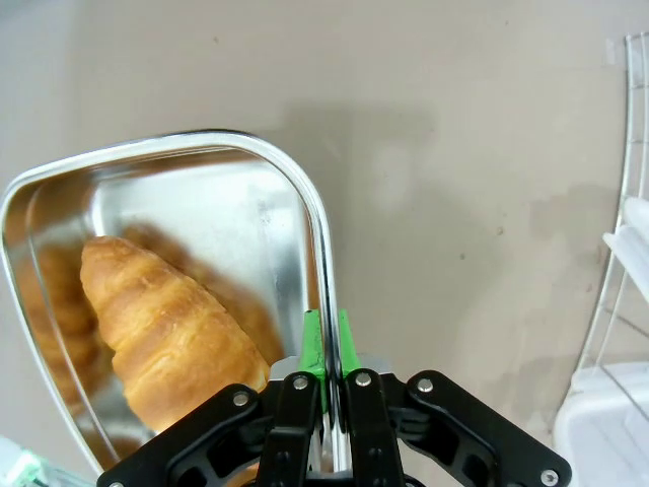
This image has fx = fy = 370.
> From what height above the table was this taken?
19.7 centimeters
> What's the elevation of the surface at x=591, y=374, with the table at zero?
2.4 centimeters
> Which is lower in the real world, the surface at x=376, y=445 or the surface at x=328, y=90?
the surface at x=328, y=90
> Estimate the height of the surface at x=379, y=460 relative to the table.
13.8 centimeters
